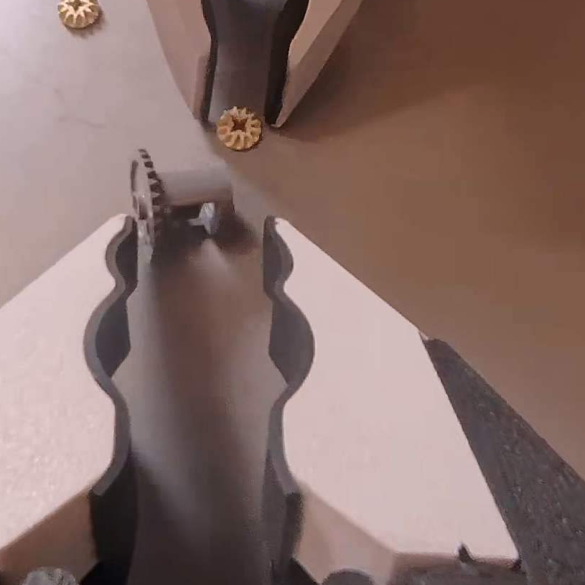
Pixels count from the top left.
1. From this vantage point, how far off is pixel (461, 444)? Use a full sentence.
Pixel (461, 444) has a depth from the camera of 0.082 meters.
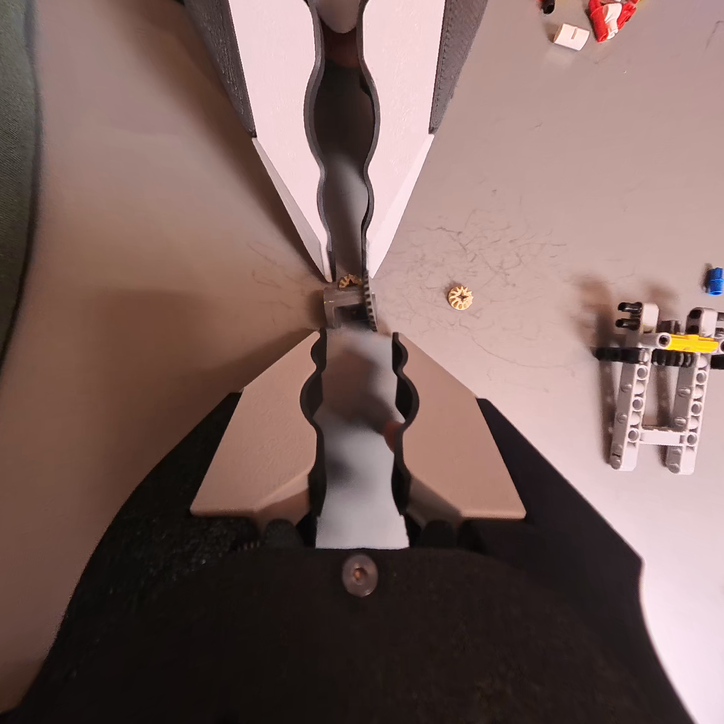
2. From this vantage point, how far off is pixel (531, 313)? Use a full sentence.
Pixel (531, 313) has a depth from the camera of 0.167 meters.
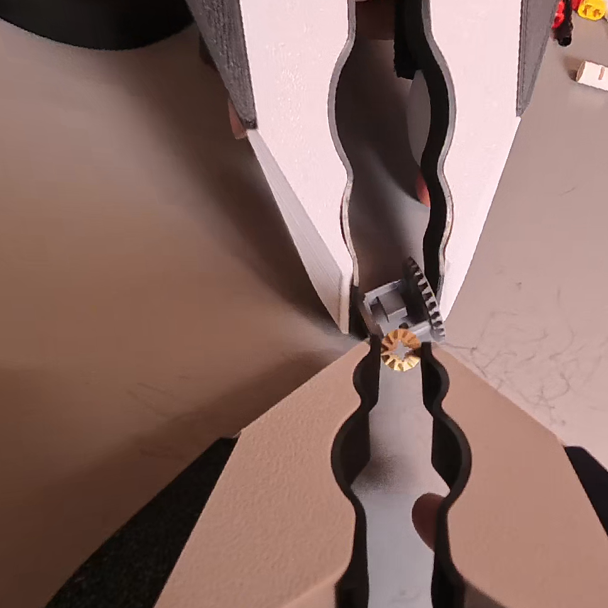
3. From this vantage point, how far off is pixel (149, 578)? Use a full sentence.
Pixel (149, 578) has a depth from the camera of 0.070 meters.
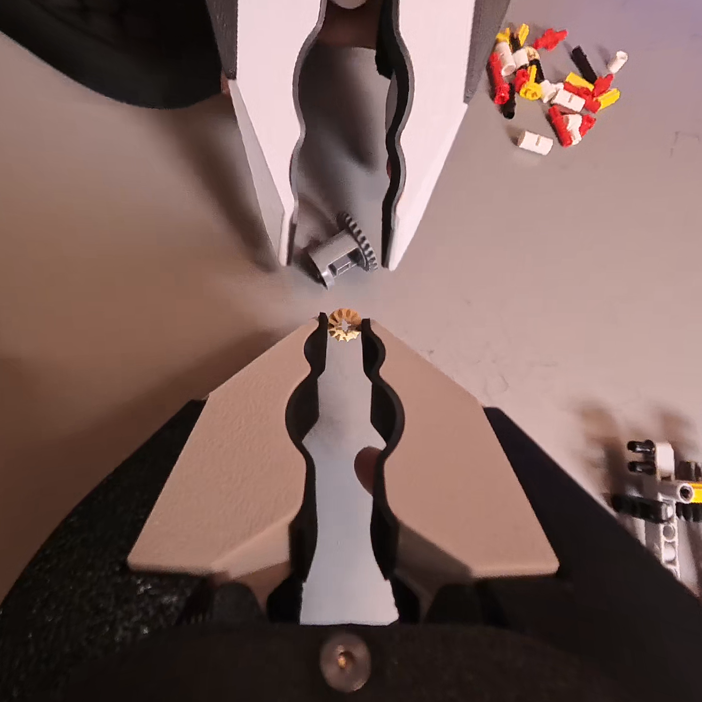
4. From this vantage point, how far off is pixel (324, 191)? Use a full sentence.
Pixel (324, 191) has a depth from the camera of 0.206 meters.
